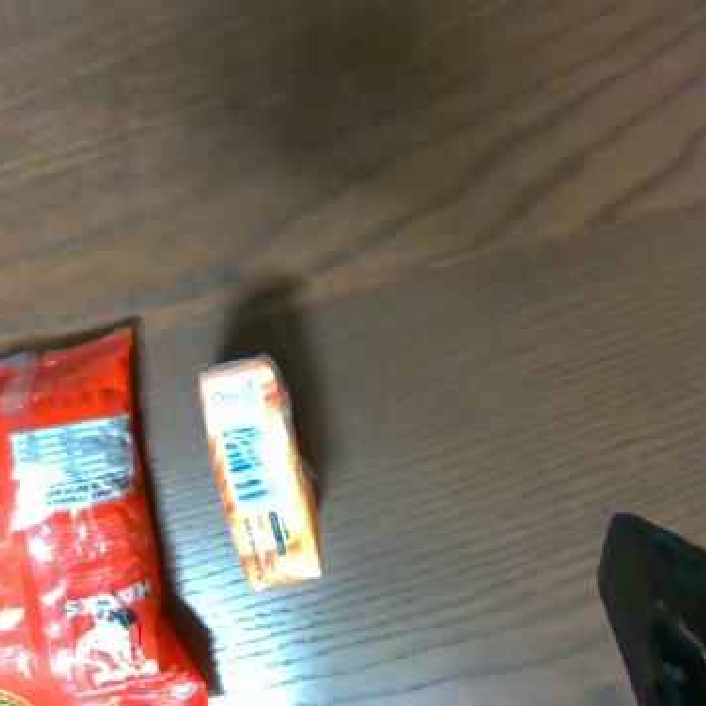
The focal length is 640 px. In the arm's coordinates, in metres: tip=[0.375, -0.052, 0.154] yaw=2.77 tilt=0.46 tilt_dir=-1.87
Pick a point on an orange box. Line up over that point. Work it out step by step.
Orange box: at (255, 457)
Going straight down, the gripper lands at: (278, 468)
Error right in the picture ≈ -0.008 m
Error up in the picture ≈ 0.003 m
Picture right, in the arm's axes = (cos(yaw), sin(yaw)) = (cos(2.77), sin(2.77)) = (-0.932, 0.363)
Picture up, in the arm's axes = (-sin(yaw), cos(yaw)) = (-0.363, -0.932)
Move = error right × picture right + error up × picture up = -0.008 × (-0.932, 0.363) + 0.003 × (-0.363, -0.932) = (0.006, -0.006) m
Goal = tip + move = (0.375, -0.052) + (0.006, -0.006) = (0.381, -0.058) m
Distance to move = √(0.006² + (-0.006)²) = 0.008 m
Already lined up (within 0.02 m)? 0.008 < 0.02, so yes
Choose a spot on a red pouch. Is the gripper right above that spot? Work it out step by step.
Red pouch: at (2, 440)
Going straight down, the gripper lands at: (278, 468)
Error right in the picture ≈ -0.101 m
Error up in the picture ≈ 0.006 m
Picture right, in the arm's axes = (cos(yaw), sin(yaw)) = (cos(2.77), sin(2.77)) = (-0.932, 0.363)
Picture up, in the arm's axes = (-sin(yaw), cos(yaw)) = (-0.363, -0.932)
Move = error right × picture right + error up × picture up = -0.101 × (-0.932, 0.363) + 0.006 × (-0.363, -0.932) = (0.092, -0.042) m
Goal = tip + move = (0.375, -0.052) + (0.092, -0.042) = (0.467, -0.094) m
Distance to move = √(0.092² + (-0.042)²) = 0.101 m
Lined up (within 0.02 m)? 0.101 ≥ 0.02, so no
